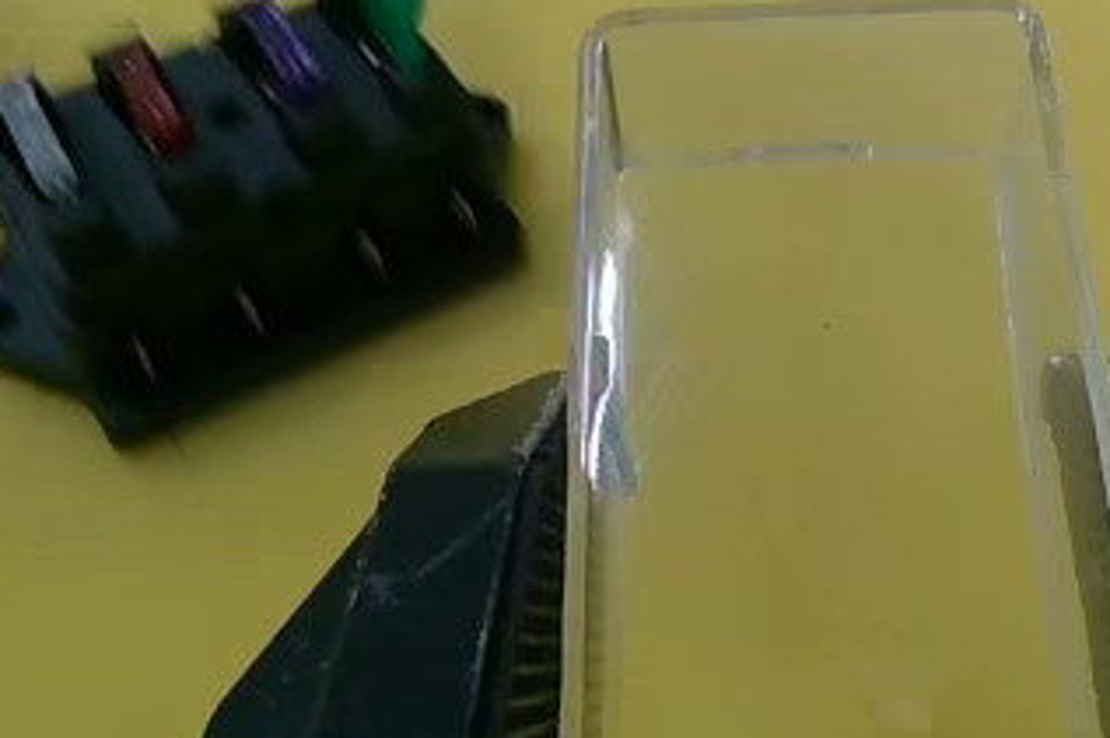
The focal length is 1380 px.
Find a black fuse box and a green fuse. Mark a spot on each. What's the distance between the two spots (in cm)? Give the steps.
Black fuse box: pixel (243, 201), depth ≈ 17.2 cm
Green fuse: pixel (393, 1), depth ≈ 18.3 cm
Gap across the image ≈ 3.2 cm
Depth gap = 18.3 - 17.2 = 1.1 cm
Distance = sqrt(gap across the image^2 + depth gap^2) = sqrt(3.2^2 + 1.1^2) = 3.4 cm
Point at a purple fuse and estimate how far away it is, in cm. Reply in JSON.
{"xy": [281, 61], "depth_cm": 17.8}
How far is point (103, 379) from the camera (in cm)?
17.3
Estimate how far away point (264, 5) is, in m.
0.182
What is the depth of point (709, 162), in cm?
11.4
